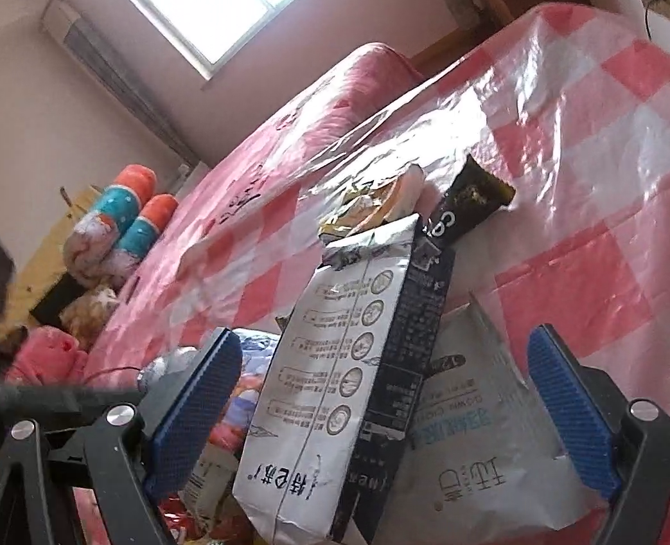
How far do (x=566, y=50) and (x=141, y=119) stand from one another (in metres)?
3.214

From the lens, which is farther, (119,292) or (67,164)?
(67,164)

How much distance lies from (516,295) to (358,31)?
253.9 cm

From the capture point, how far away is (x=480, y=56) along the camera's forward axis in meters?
0.283

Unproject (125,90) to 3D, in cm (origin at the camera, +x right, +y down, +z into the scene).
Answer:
(-168.5, -133.1, 253.1)

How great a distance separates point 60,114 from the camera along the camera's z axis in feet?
7.592

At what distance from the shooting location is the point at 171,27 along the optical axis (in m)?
2.358

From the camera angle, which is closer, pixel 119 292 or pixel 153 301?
pixel 153 301

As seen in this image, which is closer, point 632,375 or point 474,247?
point 632,375

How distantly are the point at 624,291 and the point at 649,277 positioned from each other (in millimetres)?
11

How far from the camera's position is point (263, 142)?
1411mm

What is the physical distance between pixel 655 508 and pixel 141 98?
3.283 m

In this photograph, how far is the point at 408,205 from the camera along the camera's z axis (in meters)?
0.239

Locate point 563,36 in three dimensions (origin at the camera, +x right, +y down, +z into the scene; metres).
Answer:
(0.165, -0.171, 0.216)

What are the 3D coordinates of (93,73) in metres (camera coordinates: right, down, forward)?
(-1.991, -1.466, 2.421)

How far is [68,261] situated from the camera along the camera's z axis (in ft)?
6.229

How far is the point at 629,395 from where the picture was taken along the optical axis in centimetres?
9.8

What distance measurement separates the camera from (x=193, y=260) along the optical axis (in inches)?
20.76

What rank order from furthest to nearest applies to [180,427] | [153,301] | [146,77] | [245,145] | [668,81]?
[146,77] > [245,145] > [153,301] > [668,81] > [180,427]

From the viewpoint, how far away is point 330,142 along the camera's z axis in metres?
0.840

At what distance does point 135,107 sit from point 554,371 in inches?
129.54

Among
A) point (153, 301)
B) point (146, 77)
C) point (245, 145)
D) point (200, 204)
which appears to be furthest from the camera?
point (146, 77)

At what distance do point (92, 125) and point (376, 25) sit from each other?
2.263 metres
